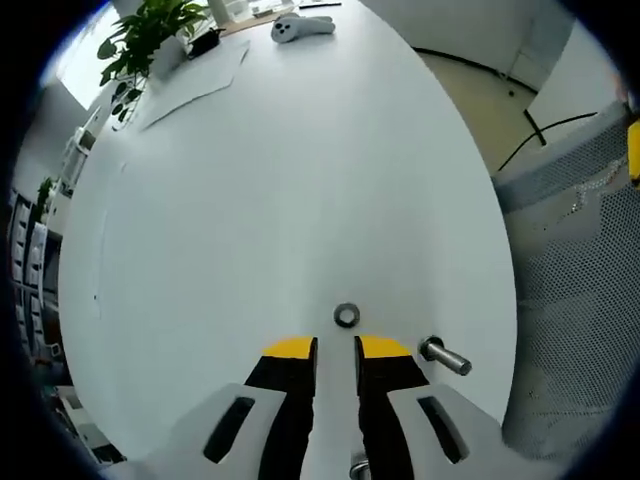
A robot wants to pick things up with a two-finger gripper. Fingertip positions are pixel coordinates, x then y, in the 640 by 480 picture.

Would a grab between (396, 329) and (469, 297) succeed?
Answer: No

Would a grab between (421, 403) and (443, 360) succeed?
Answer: No

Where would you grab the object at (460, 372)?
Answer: [[427, 372], [460, 339]]

